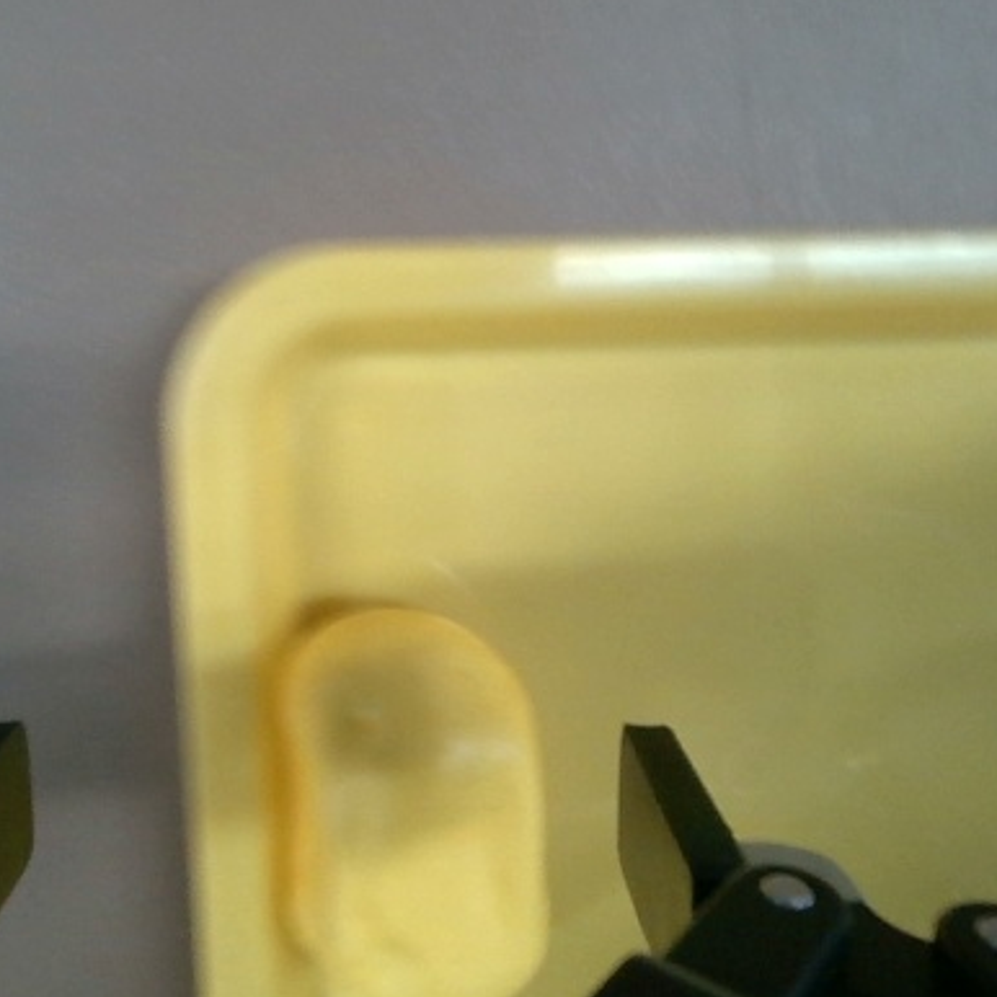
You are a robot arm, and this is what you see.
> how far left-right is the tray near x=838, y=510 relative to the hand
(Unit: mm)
right by 121 mm
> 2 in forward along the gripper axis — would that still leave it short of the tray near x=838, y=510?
yes
